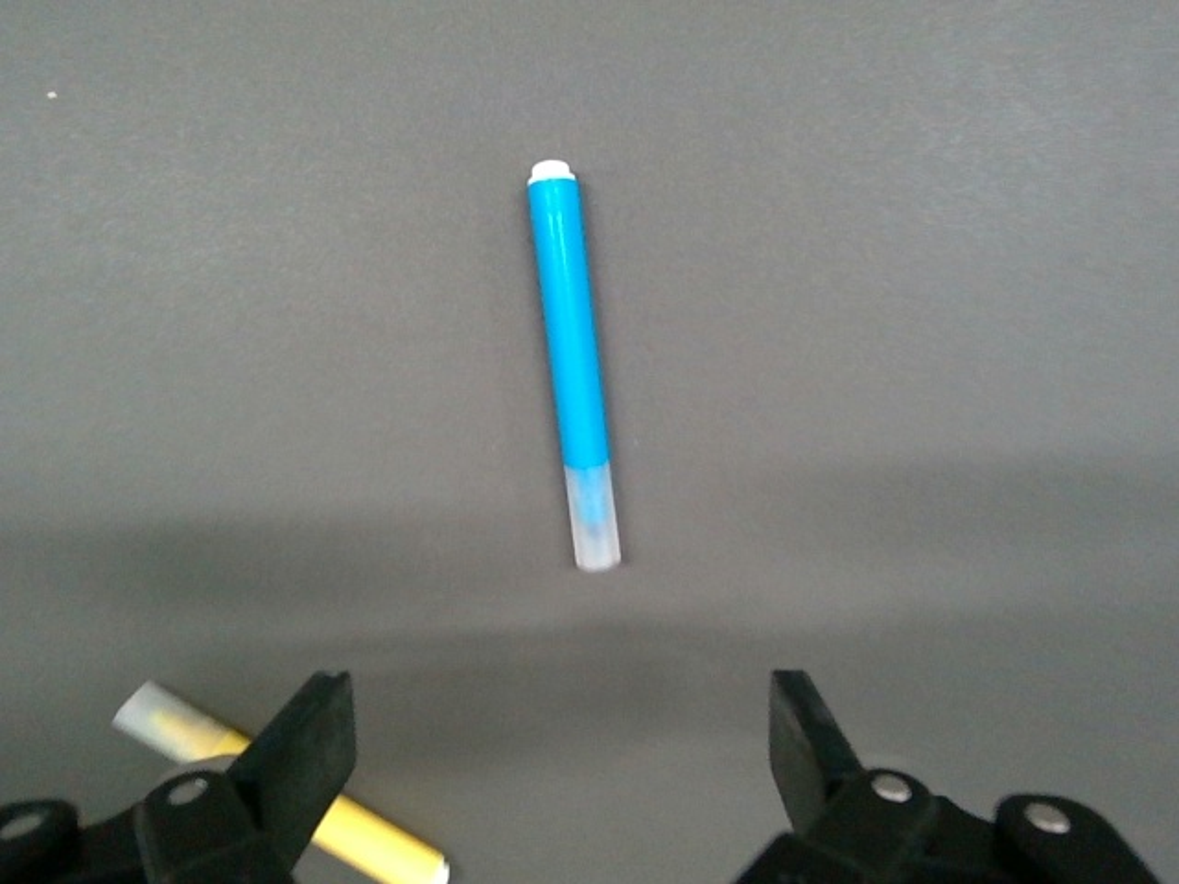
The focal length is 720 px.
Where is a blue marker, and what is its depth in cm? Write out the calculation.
Position in the image: (555, 197)
Edges: (550, 160), (598, 570)
Apparent span = sqrt((598 - 550)^2 + (570 - 160)^2) = 413 px
Real span: about 13.4 cm
Depth = focal length * real span / apparent span = 720 * 13.4 / 413 = 23.4 cm
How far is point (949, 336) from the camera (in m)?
0.236
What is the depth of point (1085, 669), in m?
0.253
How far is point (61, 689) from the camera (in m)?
0.257
